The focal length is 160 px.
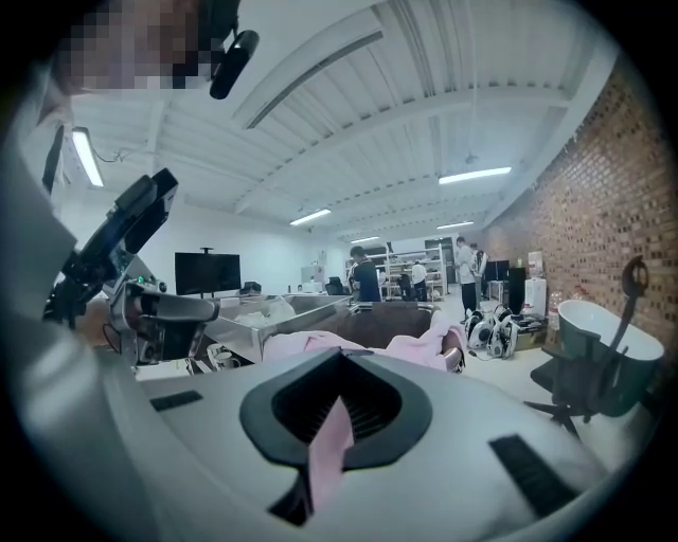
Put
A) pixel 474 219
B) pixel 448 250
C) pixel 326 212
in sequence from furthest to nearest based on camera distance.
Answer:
1. pixel 448 250
2. pixel 474 219
3. pixel 326 212

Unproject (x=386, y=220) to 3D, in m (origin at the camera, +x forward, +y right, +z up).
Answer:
(4.420, 1.338, 1.319)

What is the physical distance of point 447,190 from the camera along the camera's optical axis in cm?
291.7

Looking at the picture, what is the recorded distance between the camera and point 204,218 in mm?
2742

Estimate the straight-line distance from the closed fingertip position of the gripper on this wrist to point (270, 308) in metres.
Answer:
0.59

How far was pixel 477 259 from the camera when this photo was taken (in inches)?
92.98

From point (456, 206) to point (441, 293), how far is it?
2821 mm

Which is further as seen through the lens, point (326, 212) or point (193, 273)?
point (326, 212)

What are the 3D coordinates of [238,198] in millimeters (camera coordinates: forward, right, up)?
(2852, -2107, 1415)

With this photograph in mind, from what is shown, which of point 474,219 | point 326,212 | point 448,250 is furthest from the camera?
point 448,250

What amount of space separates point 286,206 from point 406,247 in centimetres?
378.7

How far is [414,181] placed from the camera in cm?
268.0

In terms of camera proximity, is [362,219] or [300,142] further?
[362,219]

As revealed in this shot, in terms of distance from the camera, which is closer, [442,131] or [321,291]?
[442,131]

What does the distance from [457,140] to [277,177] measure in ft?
8.80

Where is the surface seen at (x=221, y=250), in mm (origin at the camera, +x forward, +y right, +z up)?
(3023, -2589, 347)

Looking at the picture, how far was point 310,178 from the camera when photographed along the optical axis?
100.85 inches

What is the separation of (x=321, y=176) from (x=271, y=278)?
9.089ft

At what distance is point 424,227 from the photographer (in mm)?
4530

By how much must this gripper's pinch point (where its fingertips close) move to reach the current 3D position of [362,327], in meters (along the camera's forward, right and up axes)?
(0.461, 0.092, -0.177)

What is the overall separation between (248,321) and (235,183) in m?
3.05

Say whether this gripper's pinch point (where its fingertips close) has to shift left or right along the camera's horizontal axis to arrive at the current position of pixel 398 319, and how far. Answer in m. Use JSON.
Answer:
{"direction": "right", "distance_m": 0.216}

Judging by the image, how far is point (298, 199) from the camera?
3311 mm

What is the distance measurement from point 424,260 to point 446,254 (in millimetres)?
978

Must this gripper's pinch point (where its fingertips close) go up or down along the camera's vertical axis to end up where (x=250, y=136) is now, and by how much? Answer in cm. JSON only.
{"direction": "up", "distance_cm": 162.2}

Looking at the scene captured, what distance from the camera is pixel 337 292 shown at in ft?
11.74

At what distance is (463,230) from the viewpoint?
13.732 ft
